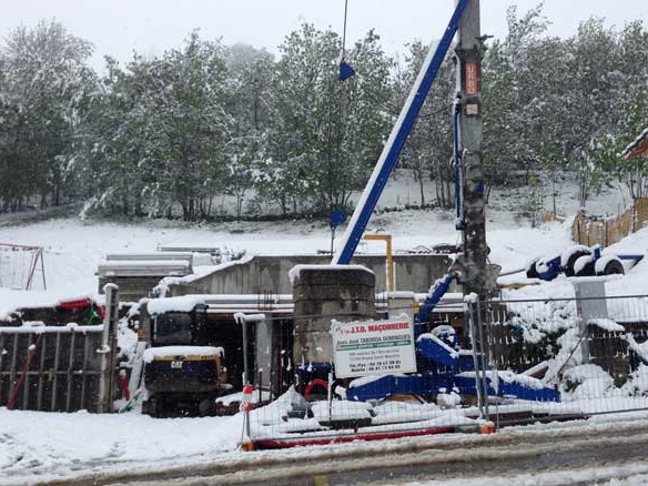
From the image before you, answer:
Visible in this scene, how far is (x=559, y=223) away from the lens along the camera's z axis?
32576 mm

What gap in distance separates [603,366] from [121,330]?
10746 mm

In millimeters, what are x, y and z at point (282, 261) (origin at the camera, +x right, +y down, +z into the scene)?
(-1389, 613, 20697)

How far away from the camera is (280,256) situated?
20.7 meters

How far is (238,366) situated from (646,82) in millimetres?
37760

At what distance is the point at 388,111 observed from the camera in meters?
39.2

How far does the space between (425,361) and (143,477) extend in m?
4.51

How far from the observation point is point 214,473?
6714 millimetres

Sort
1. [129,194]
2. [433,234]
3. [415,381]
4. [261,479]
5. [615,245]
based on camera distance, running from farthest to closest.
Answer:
[129,194] → [433,234] → [615,245] → [415,381] → [261,479]

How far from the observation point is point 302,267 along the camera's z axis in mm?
10400

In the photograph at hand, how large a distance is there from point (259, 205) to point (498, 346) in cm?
3035

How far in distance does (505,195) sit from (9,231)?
31.7 meters

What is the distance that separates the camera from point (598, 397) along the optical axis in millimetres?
9267

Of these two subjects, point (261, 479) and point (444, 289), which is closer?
point (261, 479)

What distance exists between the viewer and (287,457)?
7.18 meters

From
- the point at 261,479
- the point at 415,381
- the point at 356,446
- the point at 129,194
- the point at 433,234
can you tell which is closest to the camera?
the point at 261,479

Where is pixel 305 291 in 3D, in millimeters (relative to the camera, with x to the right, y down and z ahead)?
(-299, 794, 10164)

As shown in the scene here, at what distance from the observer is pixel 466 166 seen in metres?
10.6

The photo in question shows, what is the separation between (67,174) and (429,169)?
82.1ft

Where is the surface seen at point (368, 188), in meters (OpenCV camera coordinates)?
(0.82, -1.01, 11.28)

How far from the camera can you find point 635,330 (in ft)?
36.0

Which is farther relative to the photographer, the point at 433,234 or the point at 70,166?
the point at 70,166
